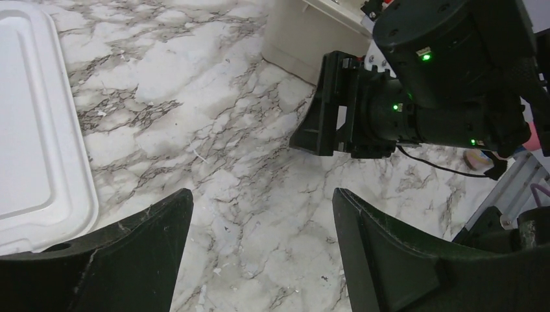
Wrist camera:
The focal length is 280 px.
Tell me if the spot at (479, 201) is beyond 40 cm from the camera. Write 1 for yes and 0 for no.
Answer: 1
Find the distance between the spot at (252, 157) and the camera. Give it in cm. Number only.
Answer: 37.0
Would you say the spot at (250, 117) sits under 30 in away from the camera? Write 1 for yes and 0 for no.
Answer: 1
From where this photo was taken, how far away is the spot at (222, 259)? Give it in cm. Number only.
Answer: 31.0
